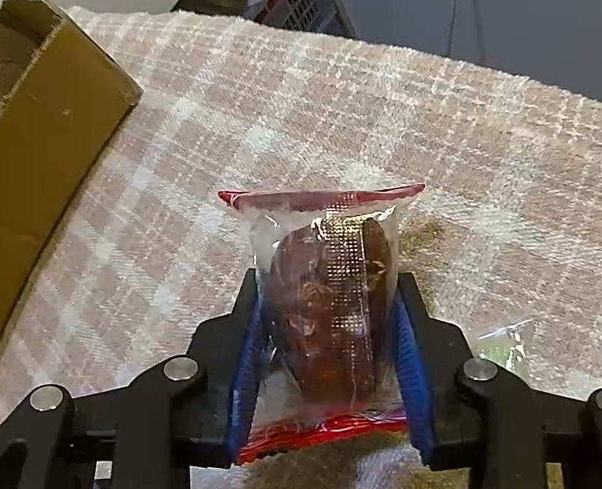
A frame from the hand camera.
Roughly how far is the spot at (563, 116) from the spot at (410, 466) in the actual scene, in inches?
=> 5.0
Estimate the true distance between the spot at (563, 92) and the spot at (569, 303). [inches]
=> 3.0
Compute the depth of the spot at (127, 412) in camera coordinates. [inches]
=> 2.7
